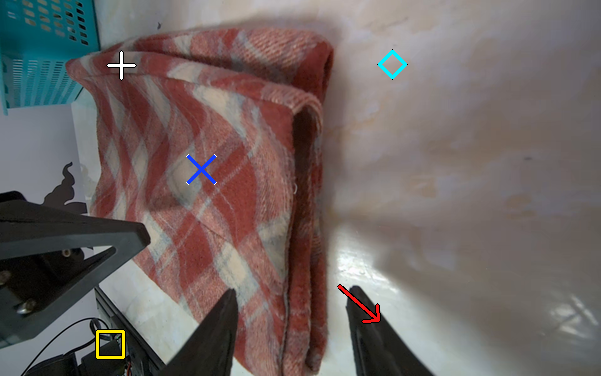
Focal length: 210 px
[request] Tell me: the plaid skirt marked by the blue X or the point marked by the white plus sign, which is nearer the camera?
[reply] The plaid skirt marked by the blue X.
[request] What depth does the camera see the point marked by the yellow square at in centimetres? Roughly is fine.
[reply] Approx. 39 cm.
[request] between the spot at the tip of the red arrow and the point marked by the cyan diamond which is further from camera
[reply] The point marked by the cyan diamond.
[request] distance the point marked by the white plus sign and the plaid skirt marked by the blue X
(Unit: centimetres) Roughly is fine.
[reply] Approx. 15 cm.
